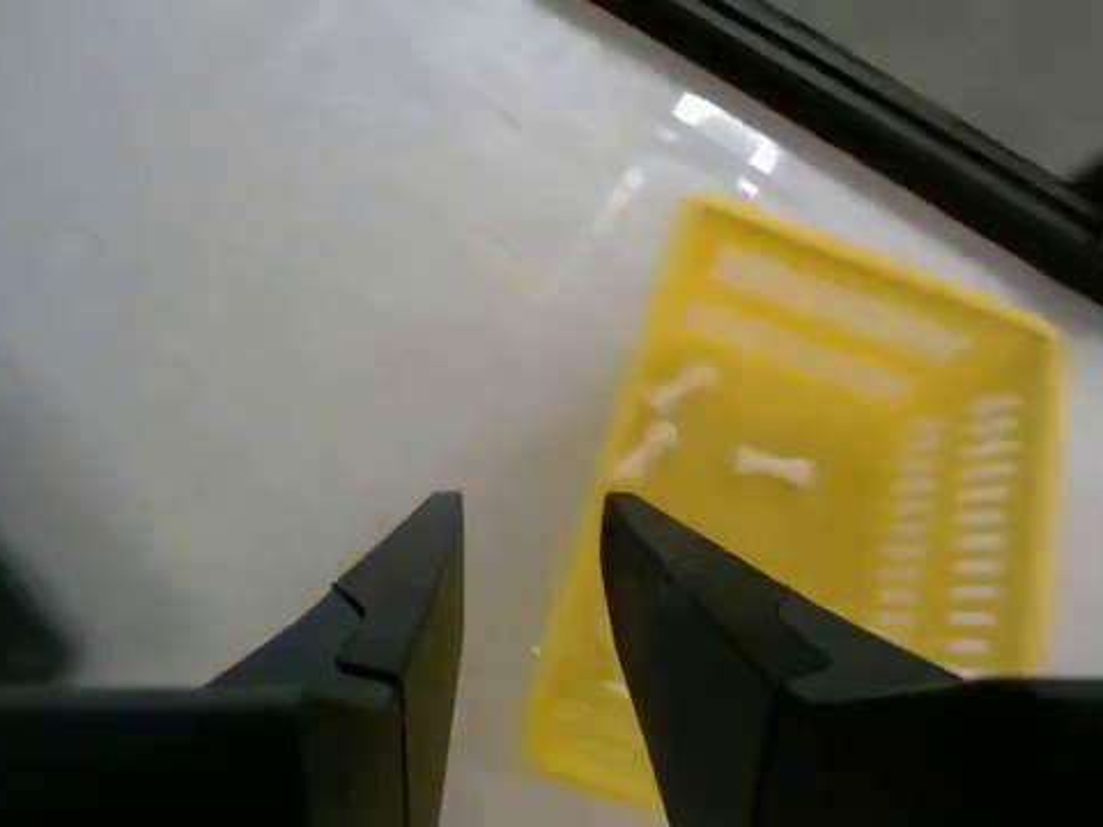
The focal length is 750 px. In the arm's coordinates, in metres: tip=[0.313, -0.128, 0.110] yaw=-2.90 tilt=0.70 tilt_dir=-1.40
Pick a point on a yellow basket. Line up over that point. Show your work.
Yellow basket: pixel (853, 460)
Where the gripper would land: (495, 603)
Gap right in the picture ≈ 0.116 m
Gap up in the picture ≈ 0.046 m
Picture right, in the arm's axes = (cos(yaw), sin(yaw)) = (cos(-2.90), sin(-2.90)) = (-0.971, -0.239)
Picture up, in the arm's axes = (-sin(yaw), cos(yaw)) = (0.239, -0.971)
Move = gap right · picture right + gap up · picture up = 0.116 · (-0.971, -0.239) + 0.046 · (0.239, -0.971) = (-0.102, -0.072) m
New position = tip + move = (0.313, -0.128) + (-0.102, -0.072) = (0.211, -0.200) m
Length of the move = √((-0.102)² + (-0.072)²) = 0.125 m
Lined up before moving (within 0.02 m)? 0.125 ≥ 0.02, so no
